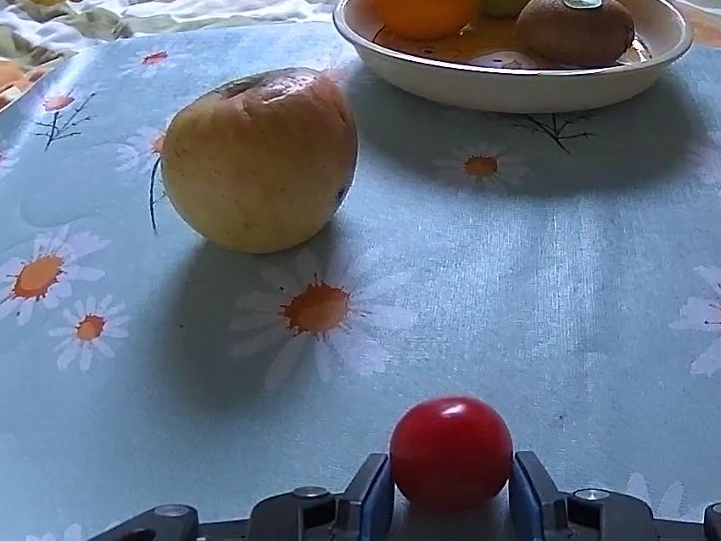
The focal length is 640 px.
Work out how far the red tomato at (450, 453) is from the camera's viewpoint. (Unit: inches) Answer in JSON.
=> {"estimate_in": 5.4}
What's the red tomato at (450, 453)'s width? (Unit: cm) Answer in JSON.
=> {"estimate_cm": 2.8}
